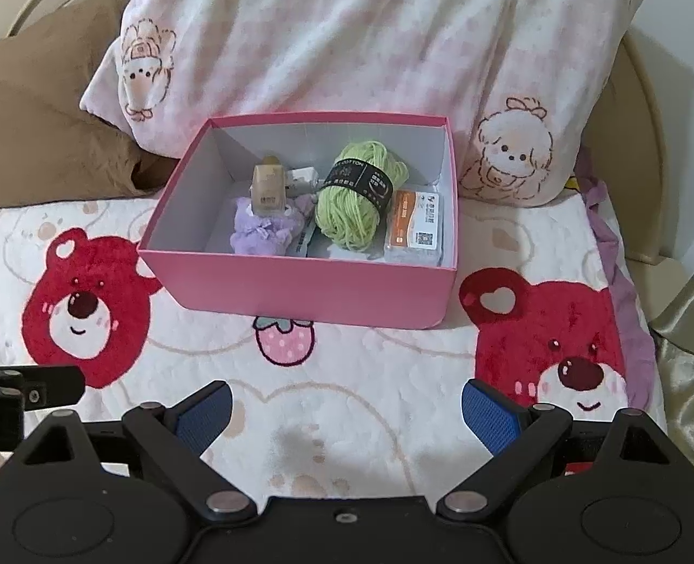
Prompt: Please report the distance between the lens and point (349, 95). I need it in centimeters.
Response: Around 43.7 centimeters.

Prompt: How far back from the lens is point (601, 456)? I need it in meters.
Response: Around 0.064 meters.

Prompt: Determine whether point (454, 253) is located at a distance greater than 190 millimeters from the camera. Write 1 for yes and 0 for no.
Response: 1

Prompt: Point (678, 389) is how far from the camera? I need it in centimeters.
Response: Around 50.8 centimeters.

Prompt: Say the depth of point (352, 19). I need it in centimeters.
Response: Around 37.5 centimeters.

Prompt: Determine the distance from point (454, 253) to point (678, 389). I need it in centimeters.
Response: Around 55.9 centimeters.

